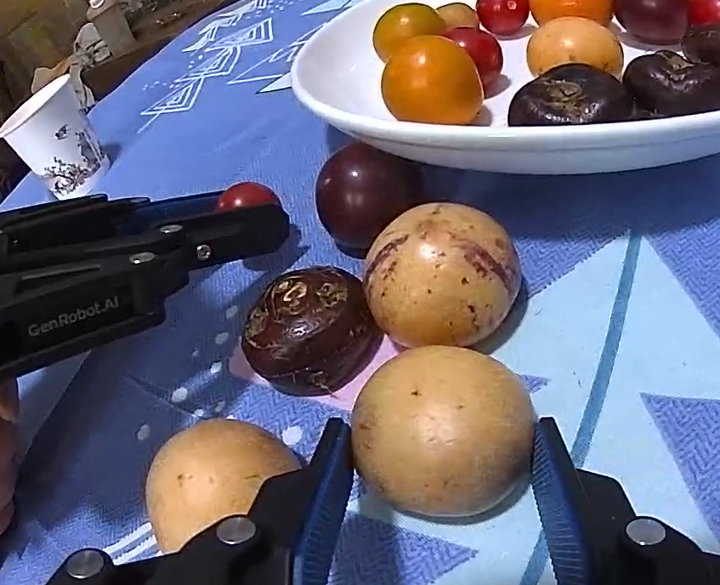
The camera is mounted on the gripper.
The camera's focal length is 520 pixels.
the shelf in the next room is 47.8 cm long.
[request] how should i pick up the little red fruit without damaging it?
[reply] grip it gently, don't squeeze
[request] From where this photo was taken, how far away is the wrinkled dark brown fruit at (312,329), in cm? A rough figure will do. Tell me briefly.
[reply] 15 cm from the camera.
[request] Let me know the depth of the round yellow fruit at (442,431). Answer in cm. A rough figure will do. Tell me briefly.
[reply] Roughly 11 cm from the viewpoint.
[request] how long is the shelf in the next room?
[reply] the shelf in the next room is 47.8 cm long.
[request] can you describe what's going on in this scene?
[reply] two black grippers are reaching over a table with a patterned blue cloth, and the nearer one has its jaws around a round yellowish fruit. more fruit in yellow, red and dark brown is scattered on the cloth, with a white dish of assorted produce behind it. a patterned cup stands off to the left.
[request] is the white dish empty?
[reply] no, it has produce in it
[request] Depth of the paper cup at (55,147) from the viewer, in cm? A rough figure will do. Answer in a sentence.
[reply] I'd say 33 cm.
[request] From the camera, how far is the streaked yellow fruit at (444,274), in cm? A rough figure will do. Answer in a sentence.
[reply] It's about 13 cm away.
